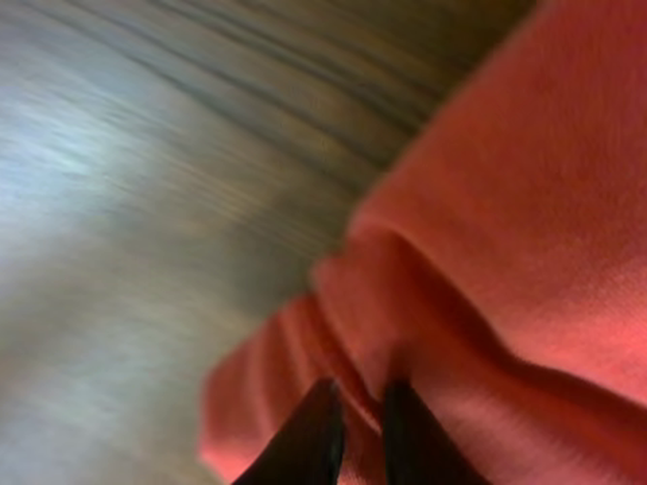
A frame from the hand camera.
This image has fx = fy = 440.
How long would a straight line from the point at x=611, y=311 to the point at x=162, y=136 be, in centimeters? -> 12.4 centimeters.
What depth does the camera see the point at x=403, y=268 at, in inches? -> 4.0 inches.
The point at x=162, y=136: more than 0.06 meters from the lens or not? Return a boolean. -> True
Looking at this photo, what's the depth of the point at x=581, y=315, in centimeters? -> 8.4 centimeters.
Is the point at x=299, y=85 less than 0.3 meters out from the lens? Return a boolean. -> True
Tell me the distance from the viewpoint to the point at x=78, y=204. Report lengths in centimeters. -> 15.6 centimeters.
